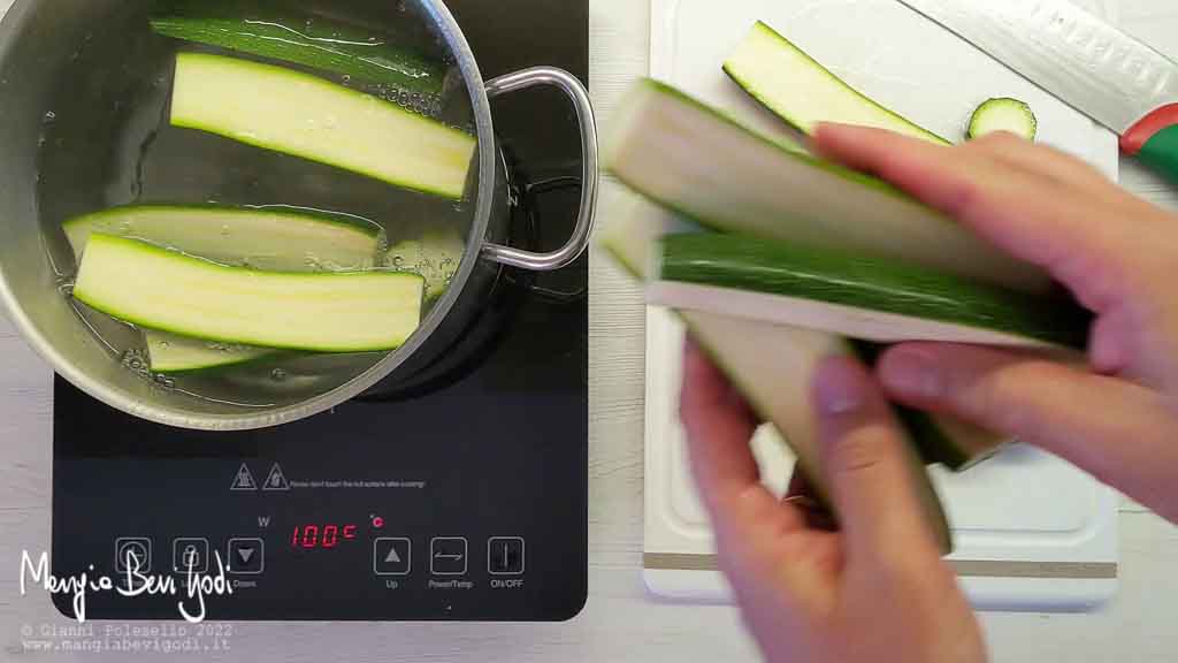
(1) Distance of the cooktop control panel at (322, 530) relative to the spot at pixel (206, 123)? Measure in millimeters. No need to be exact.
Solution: 223
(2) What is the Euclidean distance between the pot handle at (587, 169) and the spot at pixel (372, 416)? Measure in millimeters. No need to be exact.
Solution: 190
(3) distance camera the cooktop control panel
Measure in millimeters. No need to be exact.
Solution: 647
